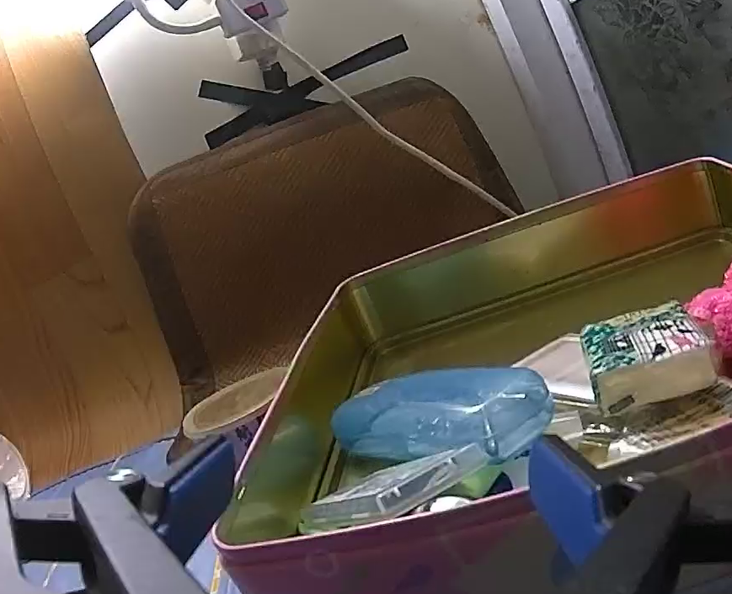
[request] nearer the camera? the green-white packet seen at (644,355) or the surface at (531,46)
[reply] The closer one is the green-white packet seen at (644,355).
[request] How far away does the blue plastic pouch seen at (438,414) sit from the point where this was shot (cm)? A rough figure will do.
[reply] Maybe 30 centimeters.
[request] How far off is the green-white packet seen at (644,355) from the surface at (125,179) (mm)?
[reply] Roughly 535 millimeters.
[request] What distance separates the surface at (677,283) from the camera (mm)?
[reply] 401 millimeters or so.
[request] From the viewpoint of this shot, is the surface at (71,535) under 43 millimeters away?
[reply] No.
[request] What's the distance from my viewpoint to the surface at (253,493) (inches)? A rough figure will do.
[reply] Roughly 10 inches from the viewpoint.
